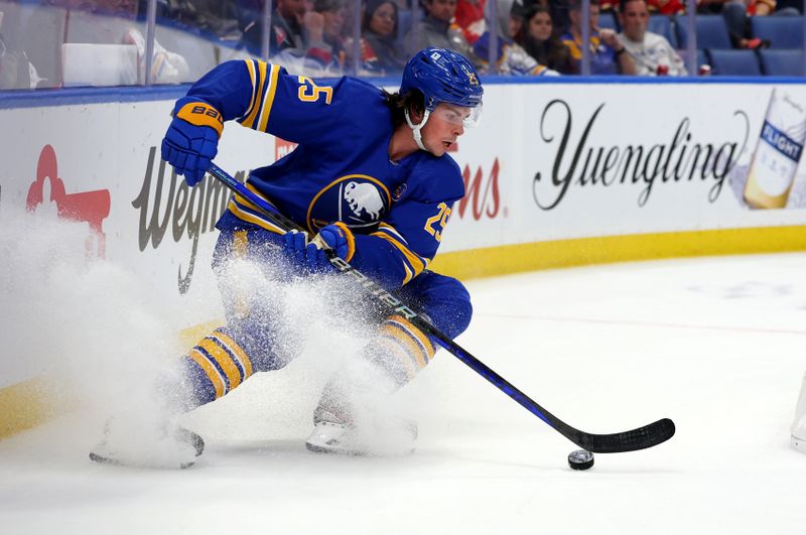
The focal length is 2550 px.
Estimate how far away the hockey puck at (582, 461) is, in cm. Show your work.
Edge pixels: (567, 460), (594, 460)
Real span ~ 5.9 cm
Span in the image = 594 - 567 = 27 px
Depth = focal length * real span / span in the image = 2550 * 5.9 / 27 = 557.2 cm
